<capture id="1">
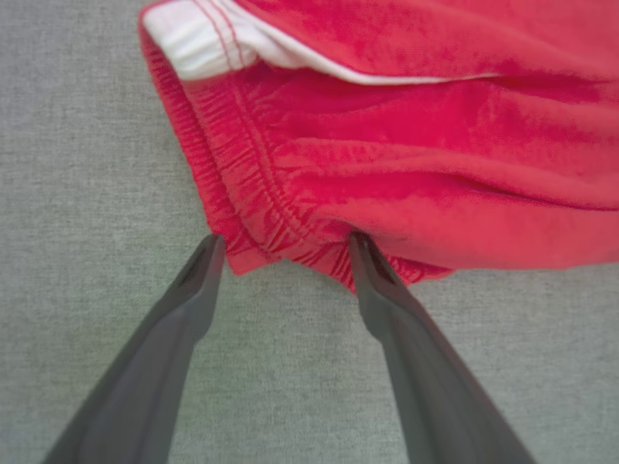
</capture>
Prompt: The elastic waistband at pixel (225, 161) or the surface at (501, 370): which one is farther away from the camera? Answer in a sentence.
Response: The surface at (501, 370) is further away.

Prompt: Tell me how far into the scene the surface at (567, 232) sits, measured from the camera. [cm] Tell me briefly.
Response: Approximately 12.5 centimeters.

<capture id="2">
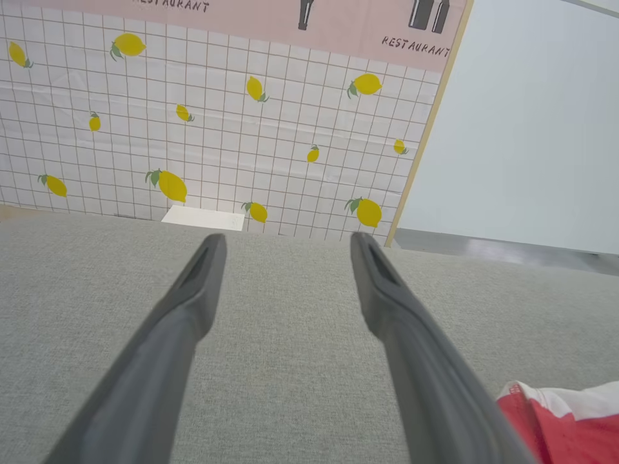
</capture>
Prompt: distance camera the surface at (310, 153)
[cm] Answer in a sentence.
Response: The depth is 85.9 centimeters.

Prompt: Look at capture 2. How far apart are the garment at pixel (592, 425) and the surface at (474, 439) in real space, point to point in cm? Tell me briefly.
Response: 23.4 centimeters

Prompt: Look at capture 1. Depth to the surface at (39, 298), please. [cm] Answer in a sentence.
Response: The surface at (39, 298) sits about 10.7 centimeters away.

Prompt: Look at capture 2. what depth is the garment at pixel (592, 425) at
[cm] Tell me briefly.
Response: 20.8 centimeters.

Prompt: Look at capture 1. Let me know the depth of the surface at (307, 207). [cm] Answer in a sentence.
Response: Its depth is about 9.9 centimeters.

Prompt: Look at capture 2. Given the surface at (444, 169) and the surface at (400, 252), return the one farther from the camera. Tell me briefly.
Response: Probably the surface at (444, 169).

